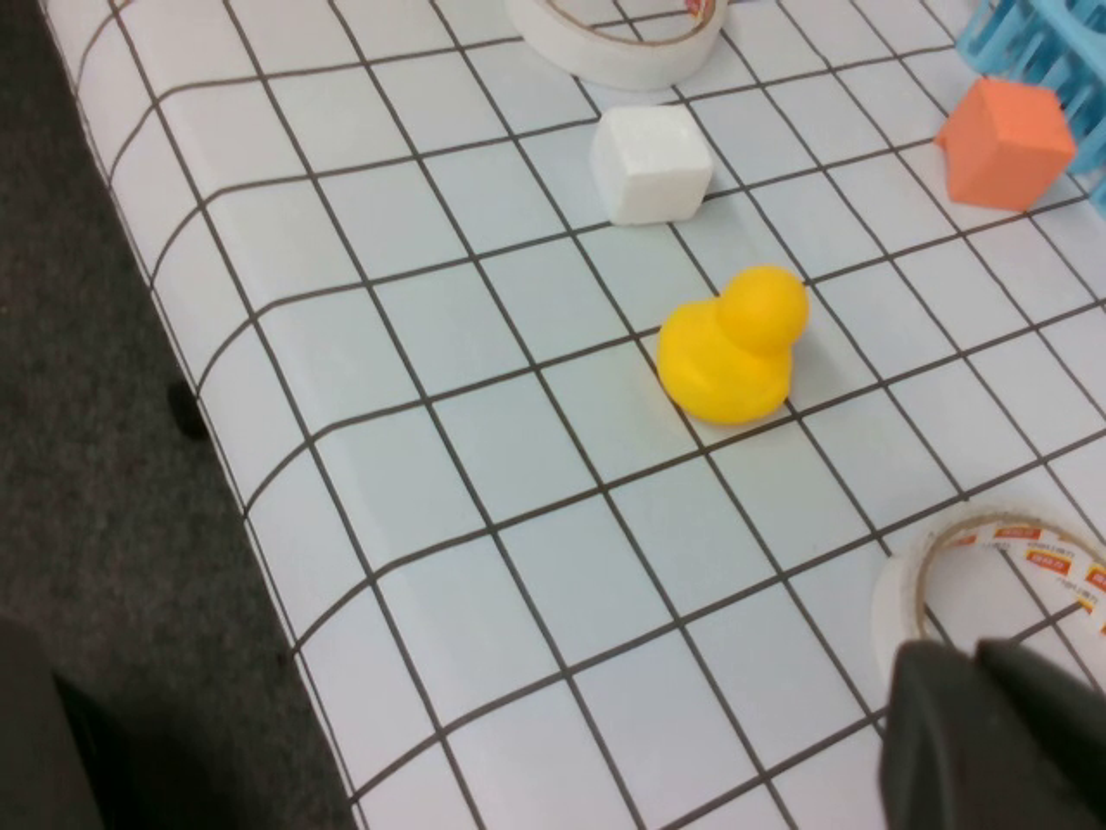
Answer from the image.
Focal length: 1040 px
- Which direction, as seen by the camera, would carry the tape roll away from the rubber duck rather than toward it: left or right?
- right
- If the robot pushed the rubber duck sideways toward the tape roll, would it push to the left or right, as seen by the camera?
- right
